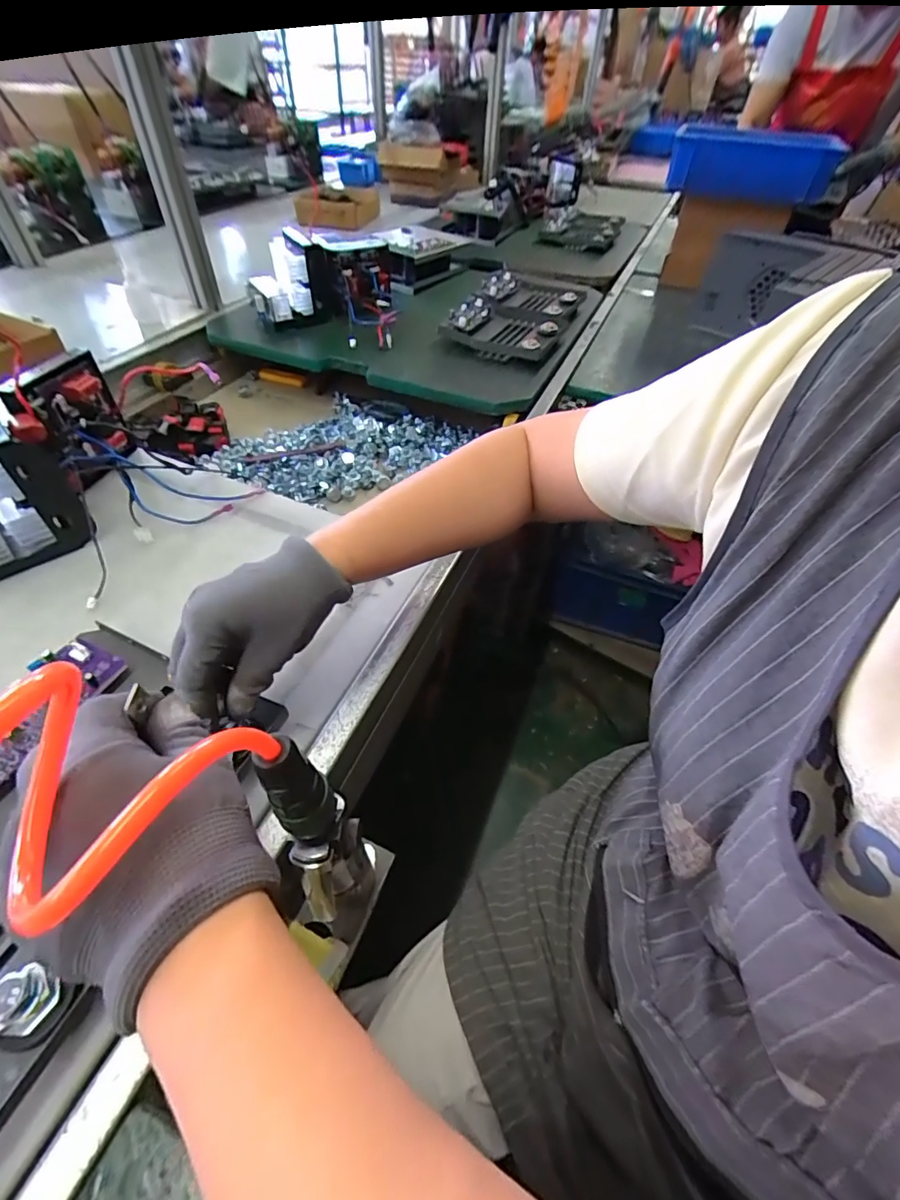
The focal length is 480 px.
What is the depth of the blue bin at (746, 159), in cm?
96.1
